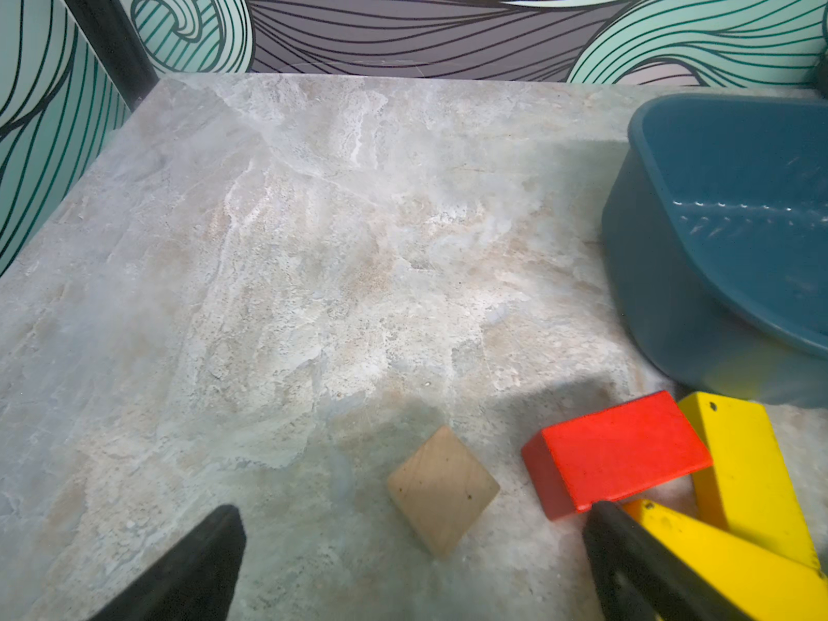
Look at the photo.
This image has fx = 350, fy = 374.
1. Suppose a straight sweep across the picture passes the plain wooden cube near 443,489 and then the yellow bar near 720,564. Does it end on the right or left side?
Right.
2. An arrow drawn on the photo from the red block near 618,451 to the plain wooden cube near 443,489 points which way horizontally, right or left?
Left.
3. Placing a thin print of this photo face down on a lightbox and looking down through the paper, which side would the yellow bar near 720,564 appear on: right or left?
Left.
